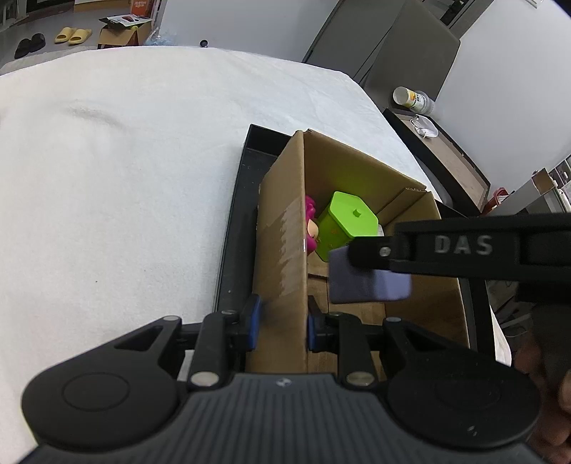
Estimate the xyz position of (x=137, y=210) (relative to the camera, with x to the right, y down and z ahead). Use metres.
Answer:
(-0.133, -0.025, 0.213)

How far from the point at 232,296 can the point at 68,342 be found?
14.1 centimetres

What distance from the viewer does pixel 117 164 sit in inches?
8.88

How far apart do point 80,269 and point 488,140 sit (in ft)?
3.619

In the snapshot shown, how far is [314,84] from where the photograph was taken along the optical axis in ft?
1.564

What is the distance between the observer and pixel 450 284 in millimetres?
183

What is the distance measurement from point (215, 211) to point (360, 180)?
0.457ft

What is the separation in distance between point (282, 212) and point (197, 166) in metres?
0.140

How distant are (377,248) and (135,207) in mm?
204

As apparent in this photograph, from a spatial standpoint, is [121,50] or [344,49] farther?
[344,49]

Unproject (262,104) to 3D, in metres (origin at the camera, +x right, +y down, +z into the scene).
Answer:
(-0.034, -0.206, 0.369)

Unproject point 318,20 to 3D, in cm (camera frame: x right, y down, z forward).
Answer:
(20.2, -127.9, 115.8)

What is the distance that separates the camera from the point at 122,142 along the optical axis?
9.47 inches

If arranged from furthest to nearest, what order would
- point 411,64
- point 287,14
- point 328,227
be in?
point 287,14, point 411,64, point 328,227

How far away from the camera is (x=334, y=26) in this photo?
1134mm

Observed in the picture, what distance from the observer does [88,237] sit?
7.13 inches

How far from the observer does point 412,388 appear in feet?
0.165

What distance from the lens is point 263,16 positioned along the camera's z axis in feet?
3.456

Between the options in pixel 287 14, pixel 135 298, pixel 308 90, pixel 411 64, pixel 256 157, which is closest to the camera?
pixel 135 298

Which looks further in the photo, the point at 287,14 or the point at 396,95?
the point at 287,14

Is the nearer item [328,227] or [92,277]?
[92,277]

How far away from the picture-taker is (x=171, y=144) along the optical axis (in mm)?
264

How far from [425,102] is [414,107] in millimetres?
57
